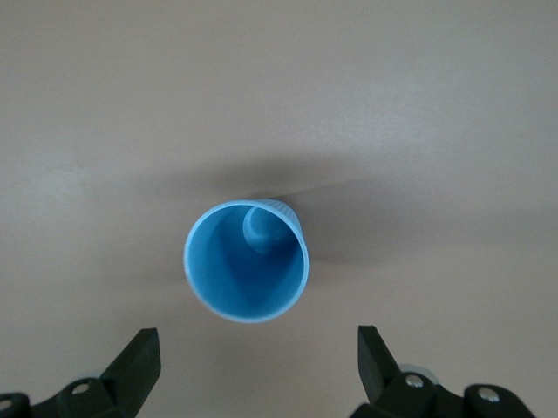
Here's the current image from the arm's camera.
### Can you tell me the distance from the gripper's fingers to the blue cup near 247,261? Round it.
approx. 6 in

